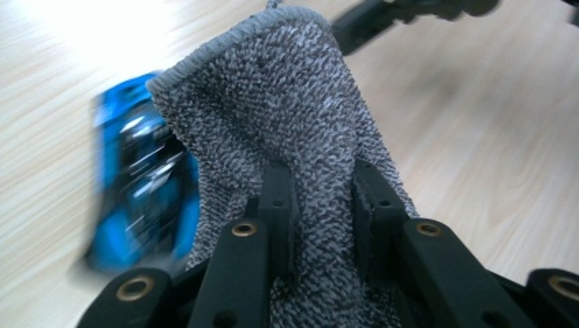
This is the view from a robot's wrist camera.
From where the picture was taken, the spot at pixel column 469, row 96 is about 26.7 centimeters away.
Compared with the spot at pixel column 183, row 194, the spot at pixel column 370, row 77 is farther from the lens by 9.7 centimeters.
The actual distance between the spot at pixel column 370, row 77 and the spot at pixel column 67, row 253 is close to 25.7 centimeters.
